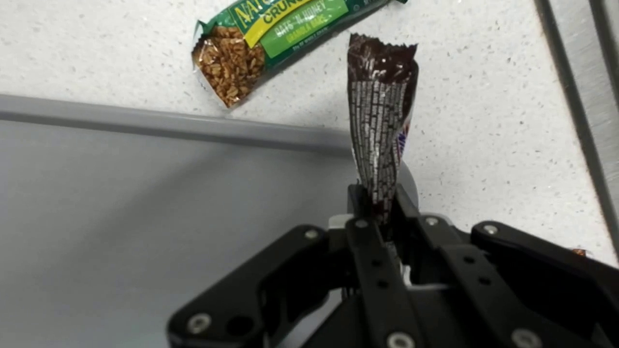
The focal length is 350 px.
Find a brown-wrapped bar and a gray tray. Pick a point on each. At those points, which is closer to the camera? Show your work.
Brown-wrapped bar: at (380, 111), depth ≈ 13.7 cm
Gray tray: at (121, 232), depth ≈ 27.1 cm
Comparison: 13.7 < 27.1
Answer: brown-wrapped bar
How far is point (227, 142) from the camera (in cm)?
24.6
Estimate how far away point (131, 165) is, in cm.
25.3
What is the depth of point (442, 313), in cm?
8.5
